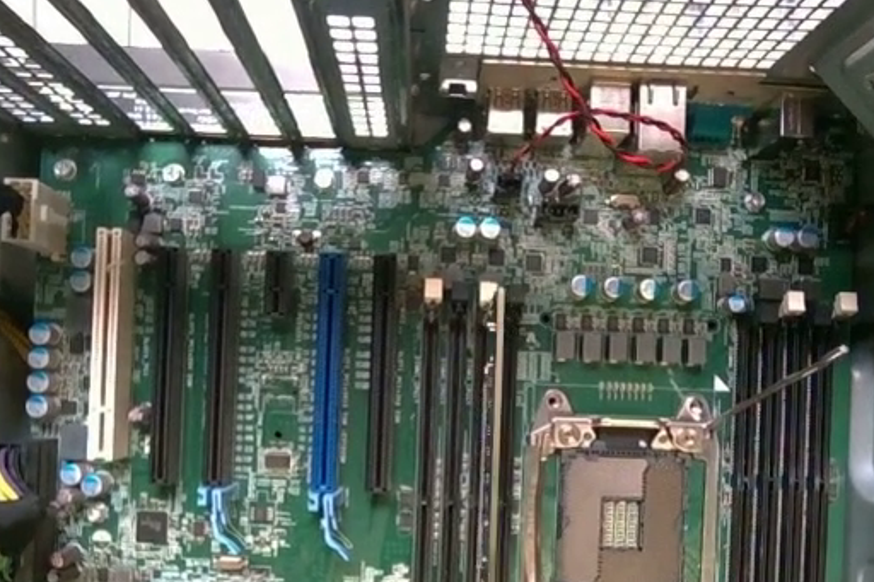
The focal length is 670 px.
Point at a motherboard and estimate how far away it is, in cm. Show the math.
Location: (357, 398)
Edges: (33, 423), (845, 423)
Size in the image = 845 - 33 = 812 px
Actual size ≈ 31.9 cm
Depth = focal length × actual size / size in the image = 670 × 31.9 / 812 = 26.3 cm
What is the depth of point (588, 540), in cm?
26.2
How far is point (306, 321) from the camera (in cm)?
26.2
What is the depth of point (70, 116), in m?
0.240
